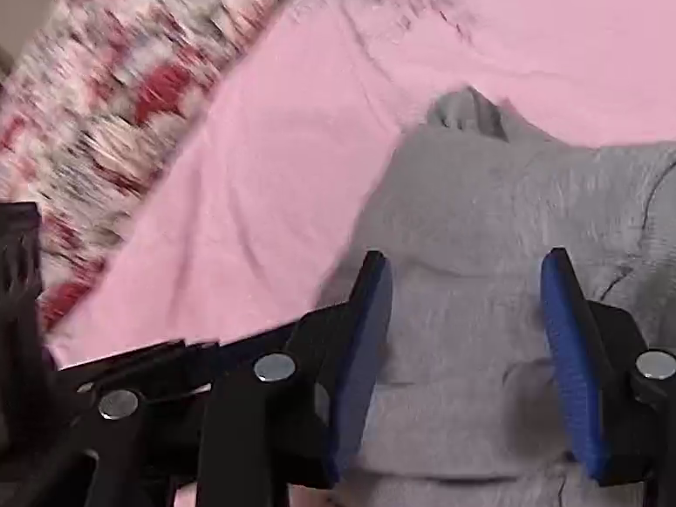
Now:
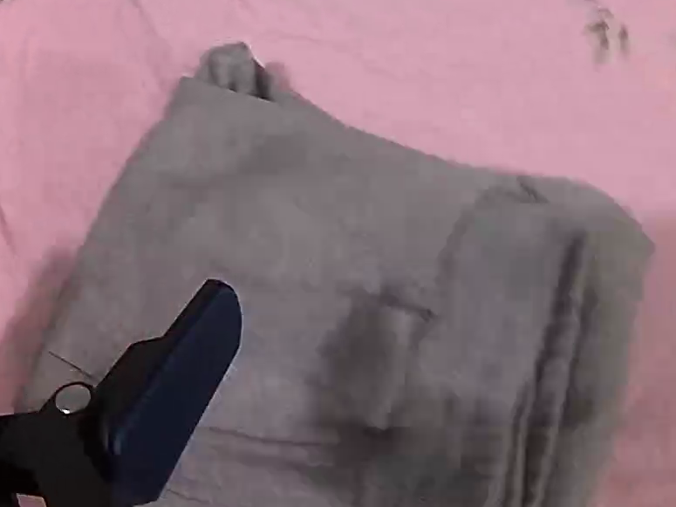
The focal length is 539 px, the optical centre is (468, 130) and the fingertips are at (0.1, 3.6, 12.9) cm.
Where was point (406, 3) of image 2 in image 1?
[628, 28]
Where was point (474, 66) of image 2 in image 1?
out of view
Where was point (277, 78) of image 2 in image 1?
[509, 113]
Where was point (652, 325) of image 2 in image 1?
out of view
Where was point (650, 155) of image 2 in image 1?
out of view
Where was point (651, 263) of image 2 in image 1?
out of view
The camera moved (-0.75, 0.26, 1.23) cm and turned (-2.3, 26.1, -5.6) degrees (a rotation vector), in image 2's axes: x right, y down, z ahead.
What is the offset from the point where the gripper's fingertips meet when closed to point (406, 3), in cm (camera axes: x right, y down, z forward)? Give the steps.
In image 1: (628, 28)
Lens distortion: too large to triangulate
Depth ~ 34.9 cm
Right of the camera ~ -4.2 cm
Down from the camera ~ -8.5 cm
From the fingertips = (right, down, depth) - fingertips = (-4.2, -8.5, 34.9) - (0.1, 3.6, 12.9) = (-4.3, -12.1, 22.0) cm
Is that point where the fingertips would close? no
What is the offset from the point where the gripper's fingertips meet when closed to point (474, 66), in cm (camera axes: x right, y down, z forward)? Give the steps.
In image 1: out of view, so can't triangulate
Depth ~ 32.1 cm
Right of the camera = (x - centre x) * depth / focal length = (474 - 468) * 32.1 / 539 = 0.4 cm
Down from the camera = (y - centre y) * depth / focal length = (66 - 130) * 32.1 / 539 = -3.8 cm
From the fingertips = (right, down, depth) - fingertips = (0.4, -3.8, 32.1) - (0.1, 3.6, 12.9) = (0.3, -7.4, 19.2) cm
Is that point where the fingertips would close? no
